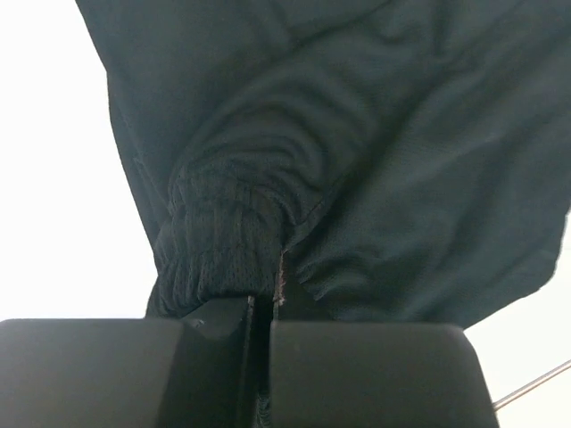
Depth estimate for the surface at 470,242, please. (in centimeters) Digits only. 21.2
How far away from the viewer does the surface at 176,190 sit in centimeters? Digits only. 13.2
I'd like to know which is nearer the camera: the surface at 359,35 or the surface at 449,160. surface at 359,35
Pick the farther one: the surface at 415,155 or the surface at 259,77. surface at 415,155
So how far is the surface at 415,155 from the surface at 259,77 in centimeters? Digits only. 8.8
Range to the surface at 45,303 in centimeters? Digits only. 16.6
Length of the straight line joining the surface at 470,242 and the surface at 45,303 in centimeters? Digits only. 23.6
